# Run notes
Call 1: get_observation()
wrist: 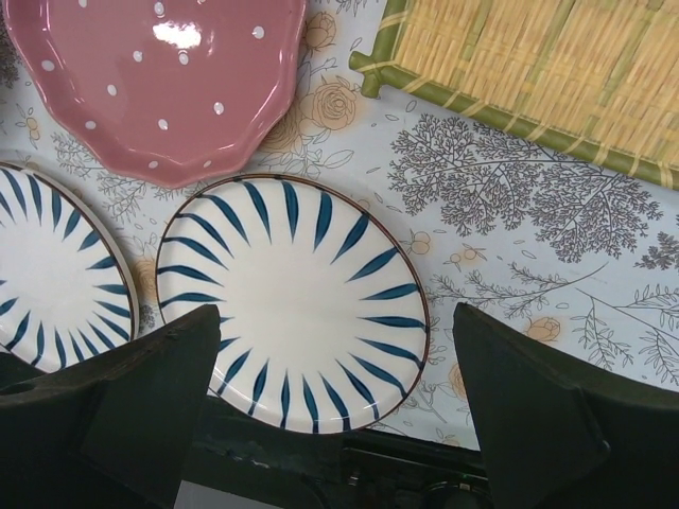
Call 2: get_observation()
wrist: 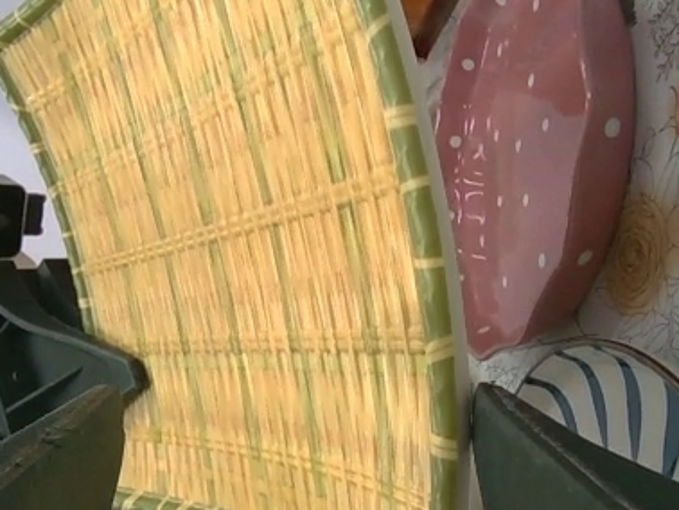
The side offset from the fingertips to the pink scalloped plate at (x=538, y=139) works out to 10.5 centimeters to the right.
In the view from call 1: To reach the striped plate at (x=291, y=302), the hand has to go left.
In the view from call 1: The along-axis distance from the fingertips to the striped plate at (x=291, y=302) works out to 8.4 centimeters.
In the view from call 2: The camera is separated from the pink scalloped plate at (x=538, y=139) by 31.4 centimeters.
